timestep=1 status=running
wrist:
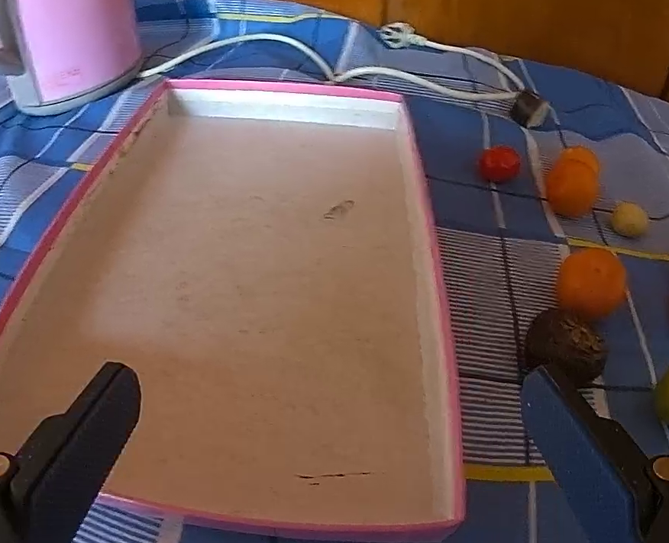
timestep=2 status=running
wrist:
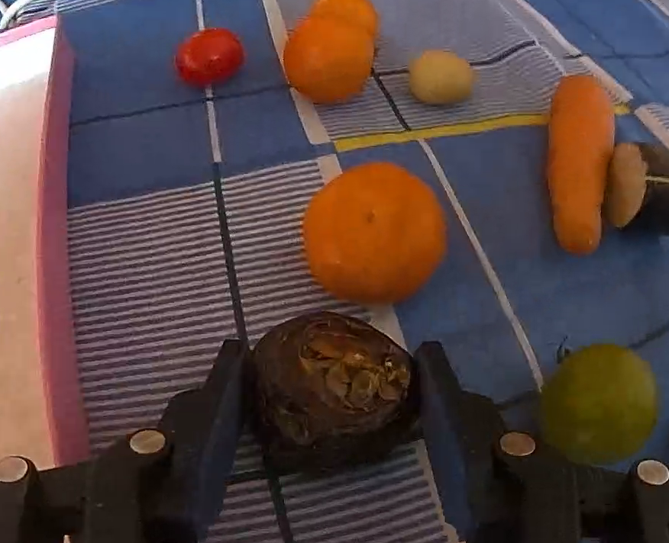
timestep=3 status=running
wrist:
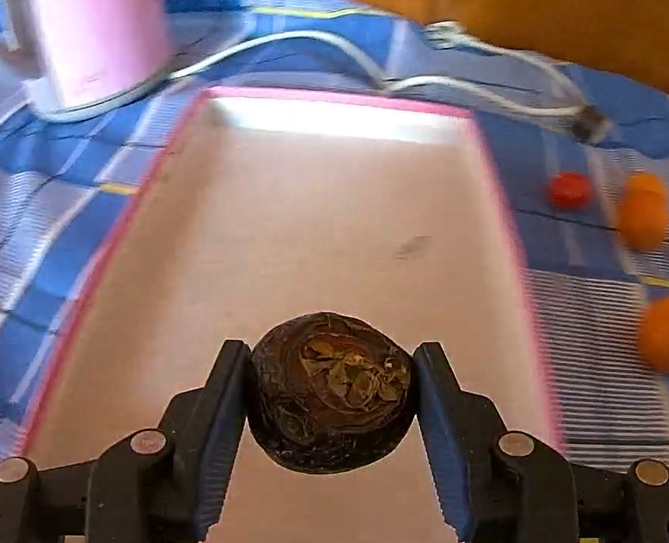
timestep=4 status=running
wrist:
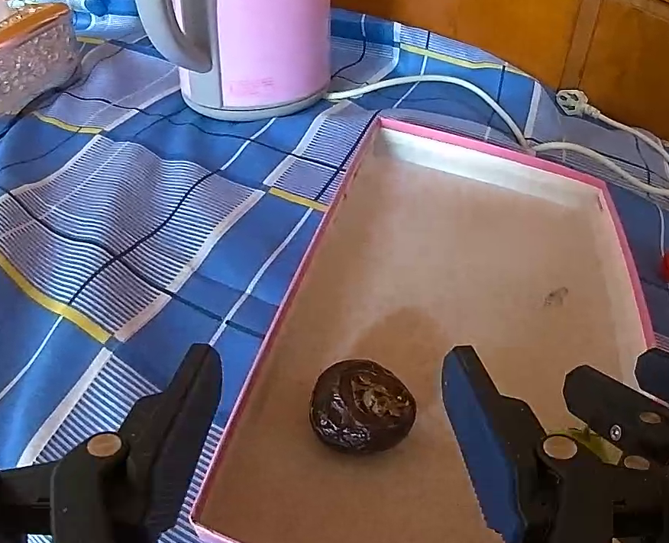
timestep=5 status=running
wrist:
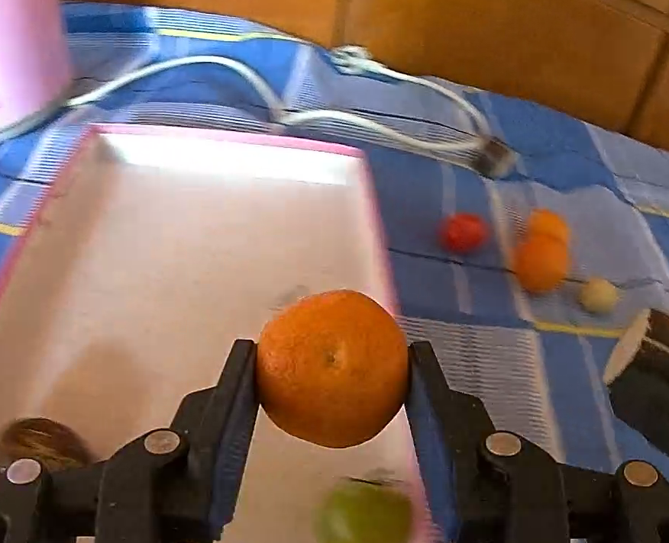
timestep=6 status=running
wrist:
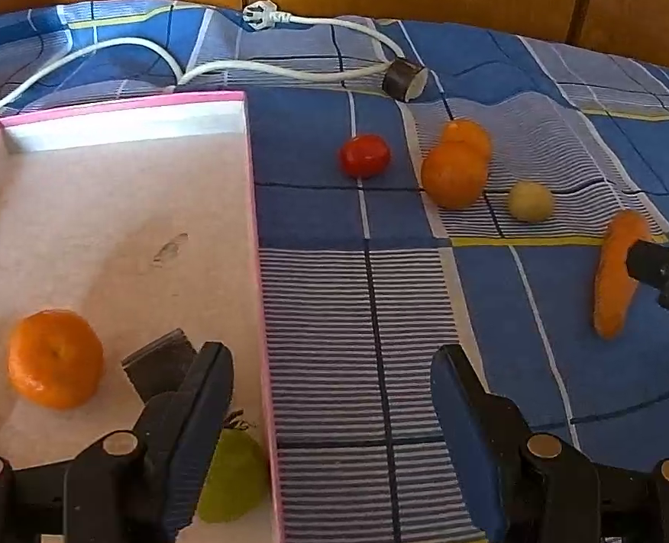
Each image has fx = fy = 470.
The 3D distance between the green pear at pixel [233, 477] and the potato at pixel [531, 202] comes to two hundred twelve millimetres.
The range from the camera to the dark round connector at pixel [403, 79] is three hundred twenty-six millimetres.
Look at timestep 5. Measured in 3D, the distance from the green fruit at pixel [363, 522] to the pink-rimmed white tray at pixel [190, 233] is one hundred eighty-seven millimetres.
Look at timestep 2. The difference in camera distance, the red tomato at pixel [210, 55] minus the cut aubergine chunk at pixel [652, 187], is forty-nine millimetres.
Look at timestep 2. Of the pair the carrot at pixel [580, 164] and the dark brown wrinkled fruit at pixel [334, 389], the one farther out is the carrot.
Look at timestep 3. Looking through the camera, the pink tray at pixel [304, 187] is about two hundred seventy-seven millimetres away.
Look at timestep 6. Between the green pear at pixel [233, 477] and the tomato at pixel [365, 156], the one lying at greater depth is the tomato.
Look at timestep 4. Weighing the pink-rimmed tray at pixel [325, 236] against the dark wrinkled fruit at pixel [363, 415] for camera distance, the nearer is the dark wrinkled fruit.
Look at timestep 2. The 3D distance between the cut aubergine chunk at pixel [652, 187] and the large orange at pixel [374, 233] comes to one hundred two millimetres.
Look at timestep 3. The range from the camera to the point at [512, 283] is two hundred six millimetres.
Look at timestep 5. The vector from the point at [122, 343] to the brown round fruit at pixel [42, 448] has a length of seventy-three millimetres.
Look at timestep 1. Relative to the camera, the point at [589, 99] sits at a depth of four hundred thirteen millimetres.
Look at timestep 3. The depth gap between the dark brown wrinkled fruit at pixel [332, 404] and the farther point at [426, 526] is fifty-four millimetres.
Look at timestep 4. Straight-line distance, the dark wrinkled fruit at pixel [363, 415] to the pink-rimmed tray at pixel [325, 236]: one hundred seven millimetres.
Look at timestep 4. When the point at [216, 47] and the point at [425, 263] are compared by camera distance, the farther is the point at [216, 47].
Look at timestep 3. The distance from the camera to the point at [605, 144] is three hundred thirty-eight millimetres.
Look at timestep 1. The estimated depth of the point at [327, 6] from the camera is four hundred eighty-one millimetres.
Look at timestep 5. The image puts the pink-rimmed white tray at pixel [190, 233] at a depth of two hundred sixty-five millimetres.
